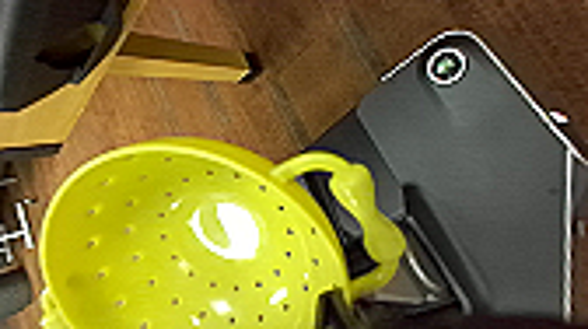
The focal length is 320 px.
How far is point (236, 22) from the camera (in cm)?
111.5
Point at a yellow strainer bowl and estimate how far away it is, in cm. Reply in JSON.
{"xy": [190, 243], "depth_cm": 16.4}
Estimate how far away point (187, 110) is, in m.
1.381
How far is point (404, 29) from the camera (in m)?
0.795
